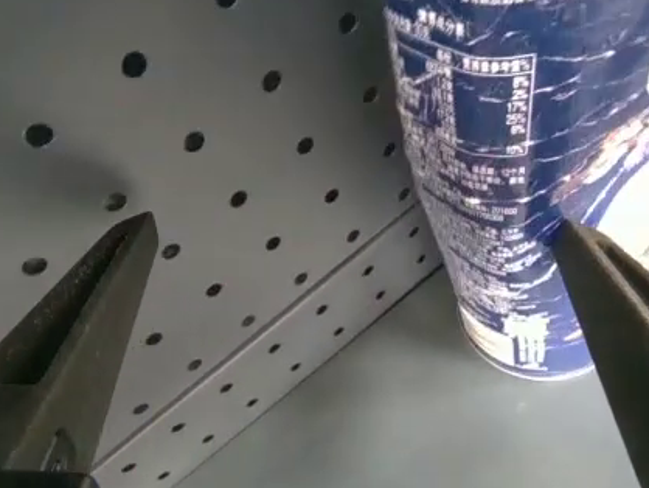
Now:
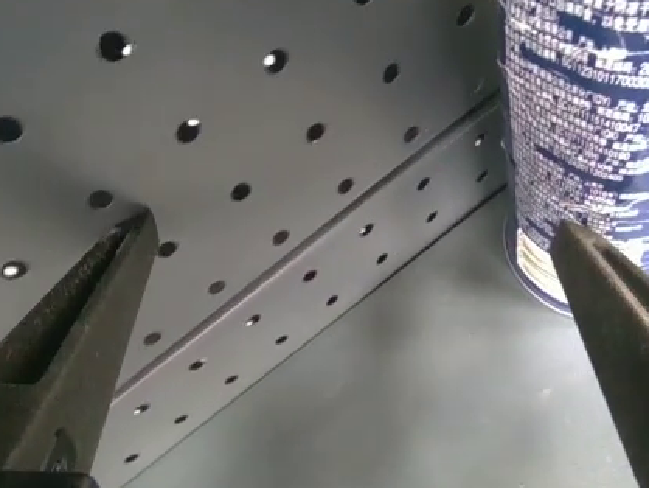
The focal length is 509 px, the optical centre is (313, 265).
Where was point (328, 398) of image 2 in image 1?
[294, 453]
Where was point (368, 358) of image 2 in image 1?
[329, 416]
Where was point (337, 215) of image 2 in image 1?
[298, 297]
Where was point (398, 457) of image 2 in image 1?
out of view
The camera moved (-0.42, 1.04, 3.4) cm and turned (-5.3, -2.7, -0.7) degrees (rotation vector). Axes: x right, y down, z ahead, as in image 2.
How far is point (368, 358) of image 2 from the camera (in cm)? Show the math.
Same point in image 1: (329, 416)
Lens distortion: small
Corrected for the turn = (329, 416) rotated by (5.3, 2.7, 0.7) degrees = (351, 367)
Disparity in x = 351 - 368 = -17 px
Pixels from centre = 351 - 313 = 38 px
Depth = (focal length * move right - pixels from centre * move ahead) / disparity = (509 * (-0.42) - 38 * 3.4) / (-17) = (-213.78 - 129.2) / (-17) = -342.98 / (-17) = 20.2 cm
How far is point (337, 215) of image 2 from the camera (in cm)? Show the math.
Same point in image 1: (298, 297)
Lens distortion: small
Corrected for the turn = (298, 297) rotated by (5.3, 2.7, 0.7) degrees = (322, 250)
Disparity in y = 250 - 215 = 35 px
Pixels from centre = 250 - 265 = -15 px
Depth = (focal length * move down - pixels from centre * move ahead) / disparity = (509 * 1.04 - (-15) * 3.4) / 35 = (529.36 - (-51)) / 35 = 580.36 / 35 = 16.6 cm
